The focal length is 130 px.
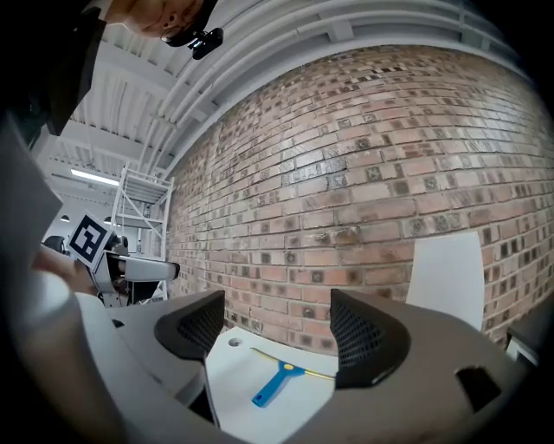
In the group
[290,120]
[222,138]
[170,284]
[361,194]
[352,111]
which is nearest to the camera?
[361,194]

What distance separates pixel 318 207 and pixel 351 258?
192 mm

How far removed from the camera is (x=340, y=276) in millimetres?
354

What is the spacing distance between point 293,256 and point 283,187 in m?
0.264

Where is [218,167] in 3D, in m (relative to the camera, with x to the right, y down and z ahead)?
(-0.406, -0.376, 0.803)

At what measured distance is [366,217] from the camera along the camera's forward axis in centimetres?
34.1

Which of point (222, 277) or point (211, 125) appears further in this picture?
point (211, 125)

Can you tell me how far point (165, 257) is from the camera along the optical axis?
1.204 m

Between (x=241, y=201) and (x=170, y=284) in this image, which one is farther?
(x=170, y=284)

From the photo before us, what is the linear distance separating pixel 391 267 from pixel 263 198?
20.28 inches

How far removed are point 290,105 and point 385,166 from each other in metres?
0.589

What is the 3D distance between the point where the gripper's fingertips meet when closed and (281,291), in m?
0.390

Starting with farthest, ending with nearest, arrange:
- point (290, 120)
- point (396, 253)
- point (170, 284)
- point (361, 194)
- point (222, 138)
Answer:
point (170, 284), point (222, 138), point (290, 120), point (361, 194), point (396, 253)

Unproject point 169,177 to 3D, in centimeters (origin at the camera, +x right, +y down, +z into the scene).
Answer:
(-175.2, -73.6, 167.5)

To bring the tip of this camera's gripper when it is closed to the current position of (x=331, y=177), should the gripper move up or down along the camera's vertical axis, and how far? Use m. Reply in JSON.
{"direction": "up", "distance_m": 0.209}

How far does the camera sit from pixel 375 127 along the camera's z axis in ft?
1.130

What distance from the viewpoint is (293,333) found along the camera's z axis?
0.393 metres

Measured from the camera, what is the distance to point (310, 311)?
37.9 cm

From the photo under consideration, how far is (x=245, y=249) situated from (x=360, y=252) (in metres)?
0.446

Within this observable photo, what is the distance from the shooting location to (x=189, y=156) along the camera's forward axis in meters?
1.254

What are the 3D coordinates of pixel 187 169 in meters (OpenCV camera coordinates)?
(-0.980, -0.577, 1.183)

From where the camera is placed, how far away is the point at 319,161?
44.3 centimetres

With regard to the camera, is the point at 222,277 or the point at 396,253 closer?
the point at 396,253

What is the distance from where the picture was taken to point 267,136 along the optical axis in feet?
1.985

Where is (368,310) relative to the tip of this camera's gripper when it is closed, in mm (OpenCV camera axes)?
(50, -11, -58)

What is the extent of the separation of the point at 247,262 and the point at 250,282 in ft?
0.284

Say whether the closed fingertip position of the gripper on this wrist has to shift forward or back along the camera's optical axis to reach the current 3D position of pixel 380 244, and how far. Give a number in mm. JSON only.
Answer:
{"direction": "forward", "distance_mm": 204}
